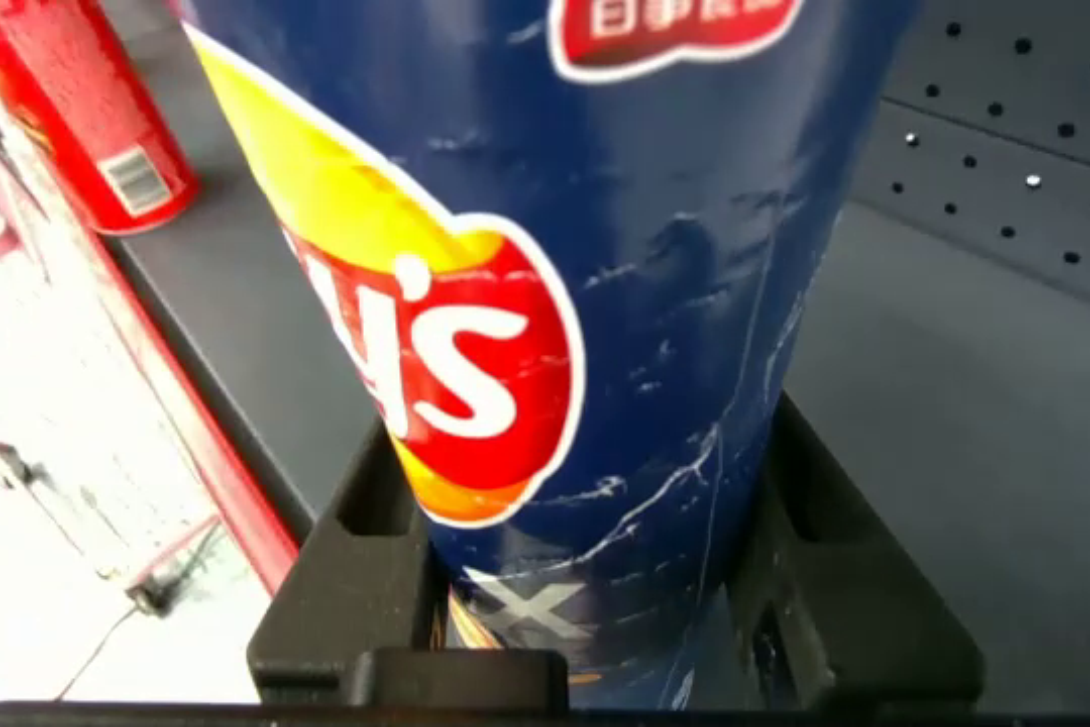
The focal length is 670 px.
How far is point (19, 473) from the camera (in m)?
1.308
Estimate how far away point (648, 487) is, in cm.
7.0
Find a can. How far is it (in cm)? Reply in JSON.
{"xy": [43, 49], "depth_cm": 30.4}
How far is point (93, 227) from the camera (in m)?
0.379
